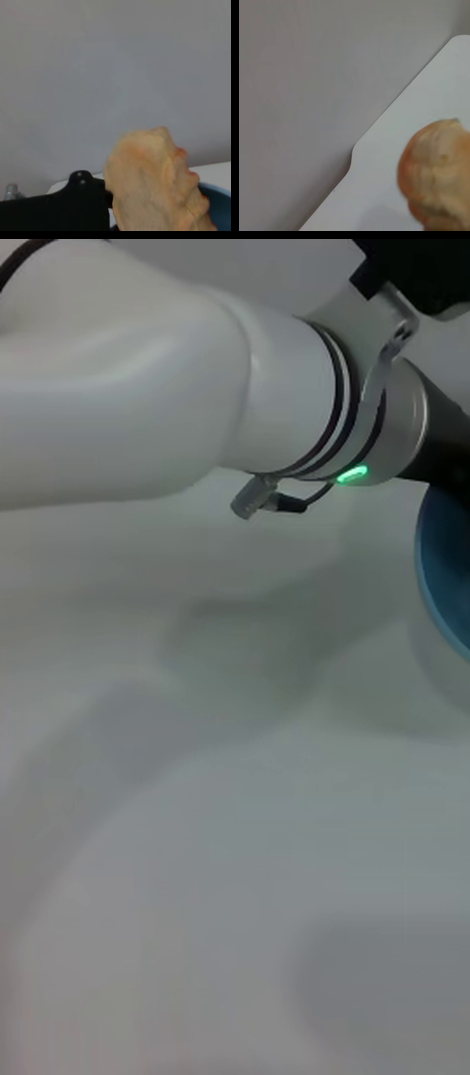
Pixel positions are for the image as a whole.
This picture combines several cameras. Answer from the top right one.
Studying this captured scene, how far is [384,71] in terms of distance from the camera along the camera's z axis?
1.515ft

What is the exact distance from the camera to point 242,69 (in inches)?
10.25

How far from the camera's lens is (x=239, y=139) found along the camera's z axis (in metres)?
0.28

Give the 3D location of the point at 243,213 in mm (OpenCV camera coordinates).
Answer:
(-120, 105, 315)

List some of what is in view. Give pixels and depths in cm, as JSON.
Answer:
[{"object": "plain grey wall", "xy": [292, 96], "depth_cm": 32.0}]

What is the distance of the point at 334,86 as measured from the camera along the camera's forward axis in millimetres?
372

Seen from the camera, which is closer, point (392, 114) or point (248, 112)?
point (248, 112)

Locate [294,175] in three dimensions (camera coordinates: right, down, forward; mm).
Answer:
(-75, 75, 363)

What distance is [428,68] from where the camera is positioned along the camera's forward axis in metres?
0.58

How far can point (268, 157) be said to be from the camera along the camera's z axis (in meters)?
0.32

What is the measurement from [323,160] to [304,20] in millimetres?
189

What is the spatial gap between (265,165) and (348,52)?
0.17 metres

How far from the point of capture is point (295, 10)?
28.7 centimetres

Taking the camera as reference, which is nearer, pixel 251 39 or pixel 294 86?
pixel 251 39

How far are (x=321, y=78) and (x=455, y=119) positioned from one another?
0.23 meters

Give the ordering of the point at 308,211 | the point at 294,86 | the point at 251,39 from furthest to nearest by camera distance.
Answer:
the point at 308,211
the point at 294,86
the point at 251,39

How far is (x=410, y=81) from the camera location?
0.55 m

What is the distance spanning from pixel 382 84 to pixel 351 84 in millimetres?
83
